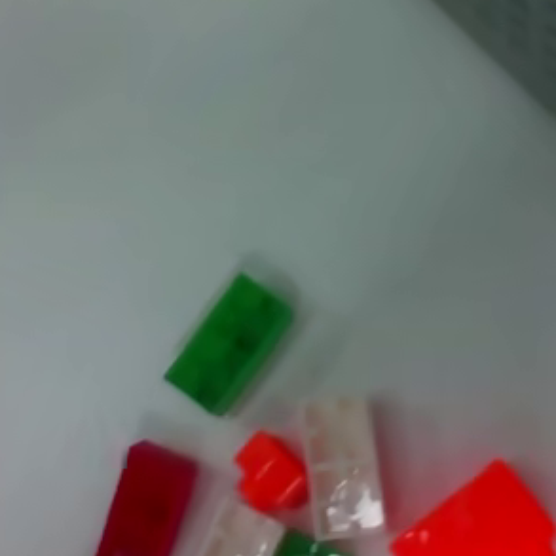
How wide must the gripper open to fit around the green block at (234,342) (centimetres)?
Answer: 1.8 cm
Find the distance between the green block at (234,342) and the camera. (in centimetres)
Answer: 27.9 cm
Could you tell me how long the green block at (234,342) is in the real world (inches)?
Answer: 1.2 in
